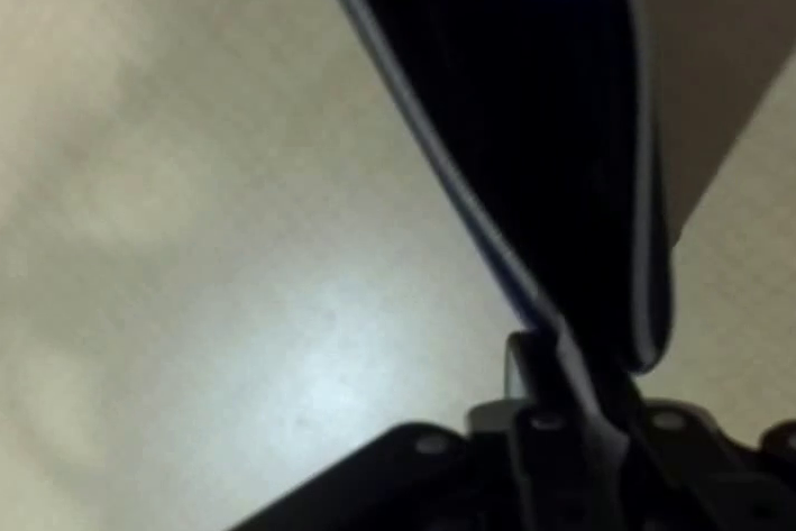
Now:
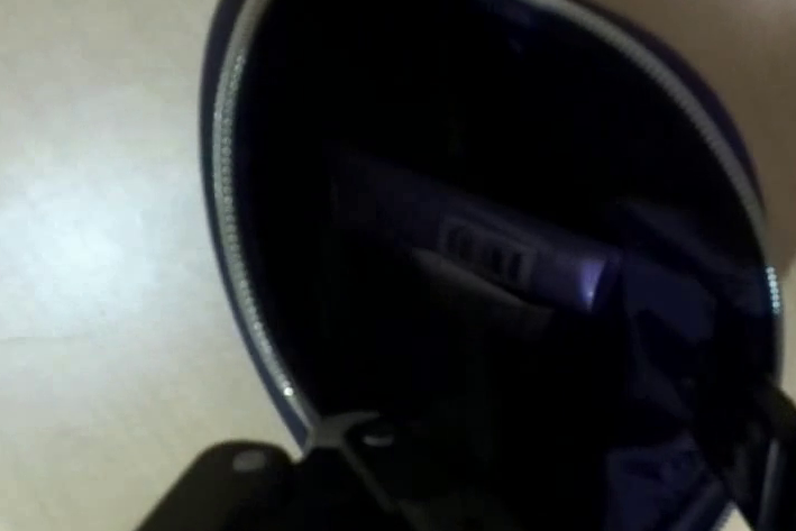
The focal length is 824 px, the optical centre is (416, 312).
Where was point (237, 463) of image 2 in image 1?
on the gripper
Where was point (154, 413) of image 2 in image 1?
[367, 291]
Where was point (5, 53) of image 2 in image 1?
out of view
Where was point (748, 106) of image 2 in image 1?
out of view
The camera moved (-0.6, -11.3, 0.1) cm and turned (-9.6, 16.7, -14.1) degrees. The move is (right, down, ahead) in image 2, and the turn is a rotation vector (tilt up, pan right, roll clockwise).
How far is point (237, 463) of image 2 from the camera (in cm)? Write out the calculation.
In image 1: it moves with the camera, so can't triangulate
Depth by eye ≈ 11.3 cm
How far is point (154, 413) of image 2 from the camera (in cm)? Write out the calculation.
In image 1: (367, 291)
Lens distortion: small
Without the rotation = (367, 291) rotated by (9.6, -16.7, 14.1) degrees = (138, 102)
Disparity in y = 102 − 413 = -311 px
Pixels from centre = 102 − 312 = -210 px
Depth = (focal length × move down − pixels from centre × move ahead) ÷ disparity = (824 × (-11.3) − (-210) × 0.1) ÷ (-311) = (-9311.2 − (-21)) ÷ (-311) = -9290.2 ÷ (-311) = 29.9 cm
